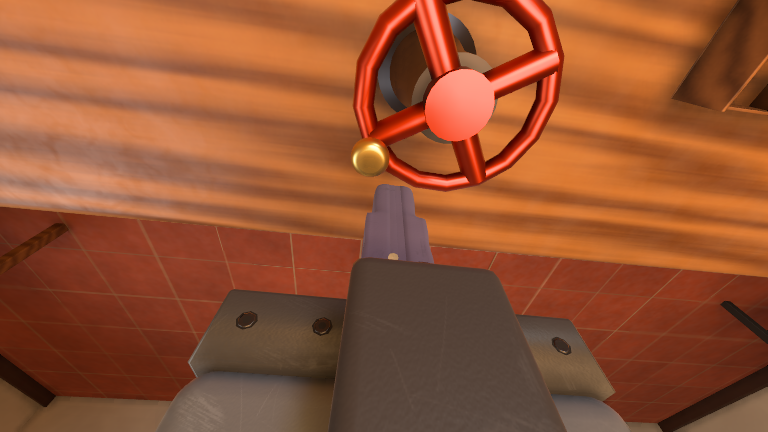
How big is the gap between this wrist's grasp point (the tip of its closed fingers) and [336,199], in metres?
0.194

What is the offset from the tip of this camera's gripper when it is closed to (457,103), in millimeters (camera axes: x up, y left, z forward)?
(52, -34, -18)

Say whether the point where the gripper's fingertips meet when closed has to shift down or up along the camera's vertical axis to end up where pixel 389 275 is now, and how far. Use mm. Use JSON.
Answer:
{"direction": "down", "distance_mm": 17}

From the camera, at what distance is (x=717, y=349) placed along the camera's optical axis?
2.021m

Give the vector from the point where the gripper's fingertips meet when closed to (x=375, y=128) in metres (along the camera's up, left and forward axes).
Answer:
(0.044, 0.009, -0.003)

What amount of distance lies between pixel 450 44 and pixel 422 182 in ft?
0.247

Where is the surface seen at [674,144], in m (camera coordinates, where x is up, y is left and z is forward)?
(0.079, -0.322, 0.301)

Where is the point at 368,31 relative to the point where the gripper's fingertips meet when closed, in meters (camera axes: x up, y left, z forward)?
(0.157, 0.018, 0.082)

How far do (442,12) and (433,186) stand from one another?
0.297ft

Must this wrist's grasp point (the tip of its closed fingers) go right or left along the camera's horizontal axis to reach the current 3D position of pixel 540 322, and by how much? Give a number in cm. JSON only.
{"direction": "right", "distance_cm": 3.9}

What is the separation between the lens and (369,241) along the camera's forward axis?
0.355 ft

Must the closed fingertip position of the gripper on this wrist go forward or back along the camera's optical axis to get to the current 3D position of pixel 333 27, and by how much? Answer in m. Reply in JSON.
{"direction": "forward", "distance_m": 0.080}

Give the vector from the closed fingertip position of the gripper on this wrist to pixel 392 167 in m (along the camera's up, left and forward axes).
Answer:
(0.024, -0.001, 0.010)

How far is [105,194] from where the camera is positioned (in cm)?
33.6

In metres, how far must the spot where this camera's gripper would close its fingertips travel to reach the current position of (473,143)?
0.060

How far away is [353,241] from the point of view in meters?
1.395

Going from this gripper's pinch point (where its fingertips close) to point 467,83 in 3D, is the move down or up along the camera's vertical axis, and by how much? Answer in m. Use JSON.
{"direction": "up", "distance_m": 0.060}

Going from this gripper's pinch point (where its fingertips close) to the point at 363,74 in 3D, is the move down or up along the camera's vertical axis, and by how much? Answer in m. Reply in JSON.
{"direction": "up", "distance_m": 0.066}

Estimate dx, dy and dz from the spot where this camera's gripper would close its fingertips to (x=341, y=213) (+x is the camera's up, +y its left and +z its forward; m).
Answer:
(-0.003, 0.059, 0.195)

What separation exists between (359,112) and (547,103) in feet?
0.335
